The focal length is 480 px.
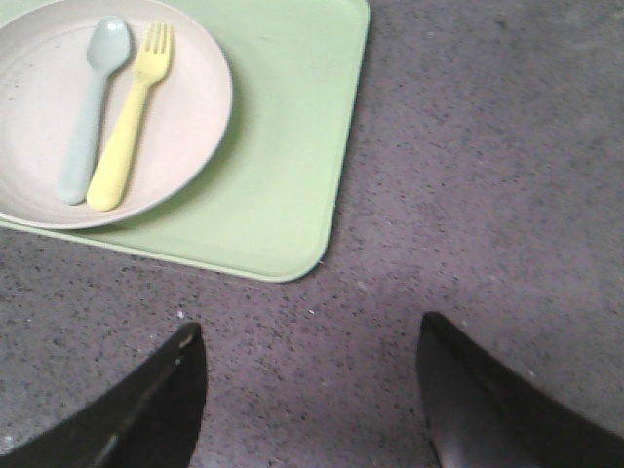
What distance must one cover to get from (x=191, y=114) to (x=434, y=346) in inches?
11.85

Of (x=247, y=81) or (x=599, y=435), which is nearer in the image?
(x=599, y=435)

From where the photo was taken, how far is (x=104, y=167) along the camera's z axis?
33.1cm

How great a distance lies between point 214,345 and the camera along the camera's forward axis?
296 mm

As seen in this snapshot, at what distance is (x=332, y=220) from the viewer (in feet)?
1.09

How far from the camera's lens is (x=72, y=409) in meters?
0.28

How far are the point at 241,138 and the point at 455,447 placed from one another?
293 mm

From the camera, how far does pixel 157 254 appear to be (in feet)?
1.00

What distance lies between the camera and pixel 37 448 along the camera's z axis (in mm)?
66

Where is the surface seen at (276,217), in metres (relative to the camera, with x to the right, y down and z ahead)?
(-0.022, -0.003, 0.329)

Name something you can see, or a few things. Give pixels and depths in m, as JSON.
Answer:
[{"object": "fork", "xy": [124, 117], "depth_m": 0.348}, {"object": "blue-grey spoon", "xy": [88, 106], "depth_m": 0.350}]

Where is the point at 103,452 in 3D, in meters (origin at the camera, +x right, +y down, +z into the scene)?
(-0.027, 0.031, 0.065)

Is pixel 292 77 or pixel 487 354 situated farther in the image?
pixel 292 77

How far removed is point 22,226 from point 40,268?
3.1 centimetres

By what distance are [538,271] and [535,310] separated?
2.7 centimetres

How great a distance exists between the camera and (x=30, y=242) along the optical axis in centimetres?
31.9

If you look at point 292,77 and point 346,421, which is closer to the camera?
point 346,421

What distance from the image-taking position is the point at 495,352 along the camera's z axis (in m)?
0.30
